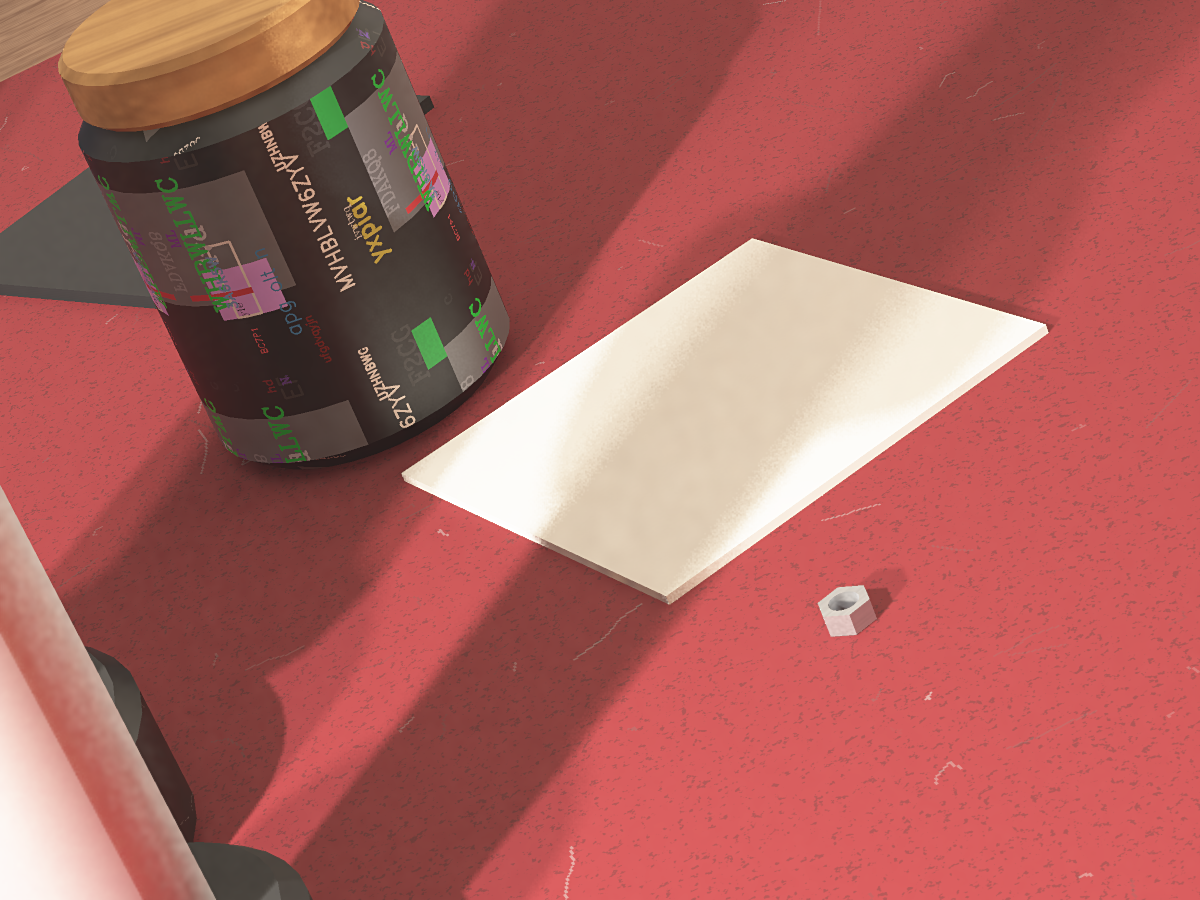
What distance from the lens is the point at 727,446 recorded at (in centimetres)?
70.2

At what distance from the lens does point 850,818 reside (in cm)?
57.6

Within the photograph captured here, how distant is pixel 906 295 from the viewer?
73.3cm

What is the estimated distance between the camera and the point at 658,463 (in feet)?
2.319

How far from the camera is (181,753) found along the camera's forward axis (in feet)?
2.223

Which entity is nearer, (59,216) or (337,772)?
(337,772)

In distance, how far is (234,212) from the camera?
726 millimetres

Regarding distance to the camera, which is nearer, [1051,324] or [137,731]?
[137,731]

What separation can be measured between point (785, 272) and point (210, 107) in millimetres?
143

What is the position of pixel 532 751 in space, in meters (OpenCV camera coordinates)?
(-0.013, 0.059, 0.631)

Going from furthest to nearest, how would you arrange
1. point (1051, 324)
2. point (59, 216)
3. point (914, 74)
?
point (59, 216) > point (914, 74) > point (1051, 324)

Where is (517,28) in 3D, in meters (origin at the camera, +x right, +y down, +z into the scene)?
(-0.025, -0.127, 0.972)

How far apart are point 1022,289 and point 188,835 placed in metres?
0.224

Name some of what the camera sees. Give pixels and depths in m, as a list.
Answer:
- jar (287,219): 0.728 m
- tile (719,414): 0.716 m

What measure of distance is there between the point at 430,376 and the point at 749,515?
0.112m

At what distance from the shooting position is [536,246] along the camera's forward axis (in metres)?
0.832

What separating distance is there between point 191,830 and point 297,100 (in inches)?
6.84

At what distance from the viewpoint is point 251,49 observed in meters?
0.714
